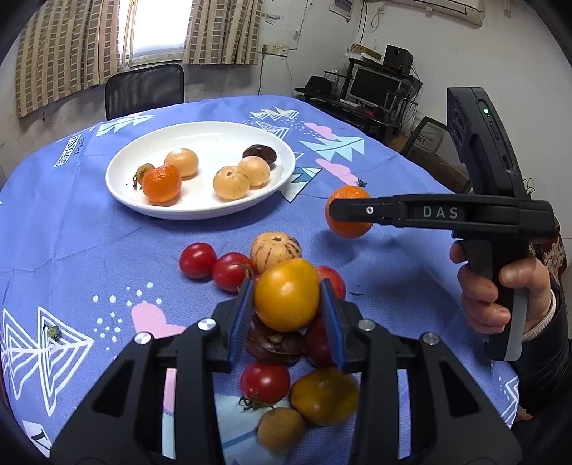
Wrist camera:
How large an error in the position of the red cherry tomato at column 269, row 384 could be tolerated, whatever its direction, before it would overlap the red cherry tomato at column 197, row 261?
about 80 mm
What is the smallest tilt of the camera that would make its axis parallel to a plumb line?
about 45°
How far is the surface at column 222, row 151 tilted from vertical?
about 88°
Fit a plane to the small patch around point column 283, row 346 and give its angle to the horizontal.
about 28°
